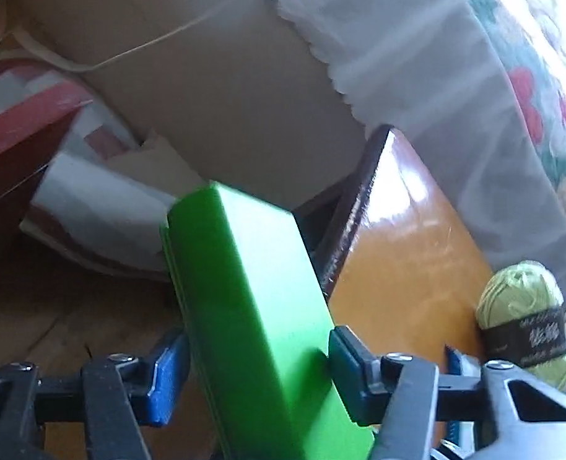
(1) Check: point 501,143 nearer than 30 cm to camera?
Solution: No.
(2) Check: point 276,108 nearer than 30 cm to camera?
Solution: No.
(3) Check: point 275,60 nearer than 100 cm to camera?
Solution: Yes.
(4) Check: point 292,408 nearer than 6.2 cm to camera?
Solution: No.
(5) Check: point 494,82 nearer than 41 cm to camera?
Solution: No.
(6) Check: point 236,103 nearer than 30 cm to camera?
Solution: No.
